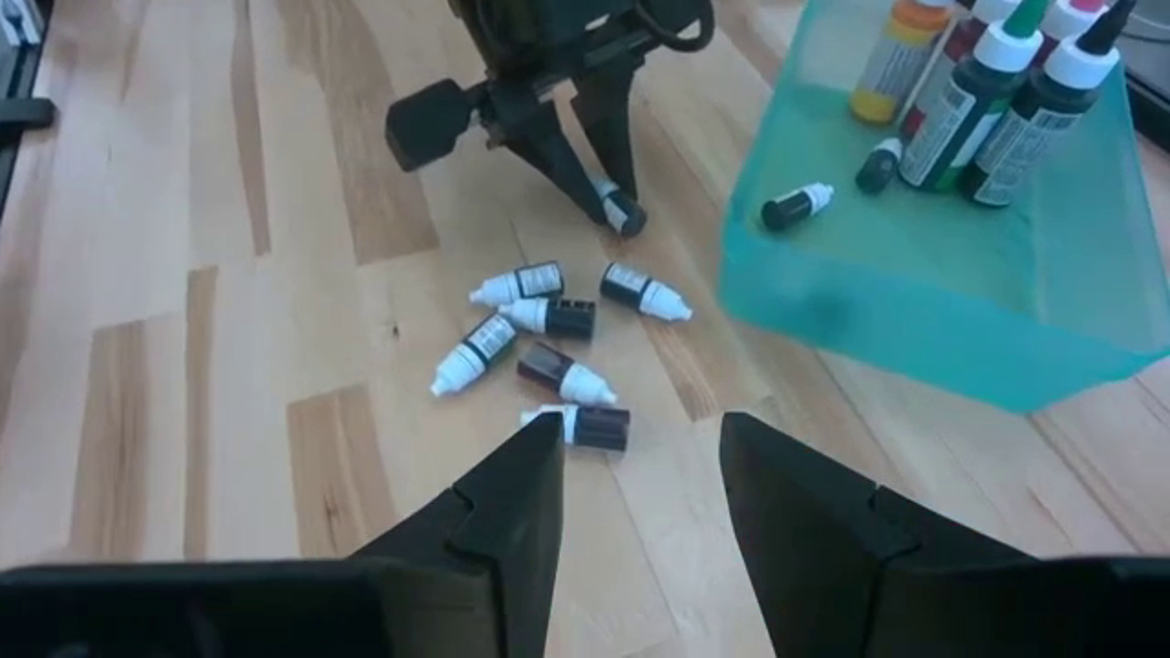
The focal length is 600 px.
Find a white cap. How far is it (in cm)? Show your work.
Pixel: (587, 392)
Edge pixels: (563, 377), (614, 403)
Size in pixels = sqrt((614 - 563)**2 + (403 - 377)**2) = 57 px
Physical size ~ 2.6 cm
Depth = focal length * physical size / size in pixels = 600 * 2.6 / 57 = 27.4 cm
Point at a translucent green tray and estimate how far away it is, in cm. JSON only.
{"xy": [989, 276], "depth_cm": 33.6}
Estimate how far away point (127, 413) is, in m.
0.272
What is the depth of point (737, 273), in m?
0.283
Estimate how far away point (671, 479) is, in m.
0.263
